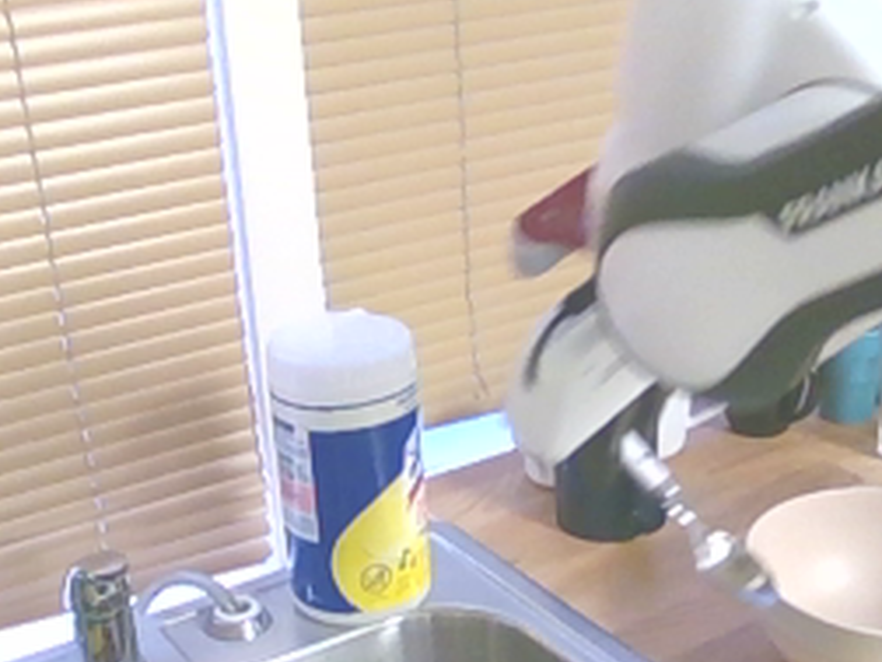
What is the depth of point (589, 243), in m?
0.648
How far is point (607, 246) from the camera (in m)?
0.635
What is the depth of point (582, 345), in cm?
63.5
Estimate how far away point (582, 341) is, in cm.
63.6
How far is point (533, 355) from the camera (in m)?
0.622
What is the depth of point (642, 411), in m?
0.747
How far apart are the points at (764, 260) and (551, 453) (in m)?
0.209
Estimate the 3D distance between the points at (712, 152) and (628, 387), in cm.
14.9
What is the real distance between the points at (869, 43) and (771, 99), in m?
0.044
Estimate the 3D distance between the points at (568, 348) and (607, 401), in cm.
5.4
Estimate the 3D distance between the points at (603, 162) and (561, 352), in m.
0.087
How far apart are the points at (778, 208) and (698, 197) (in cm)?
3.5
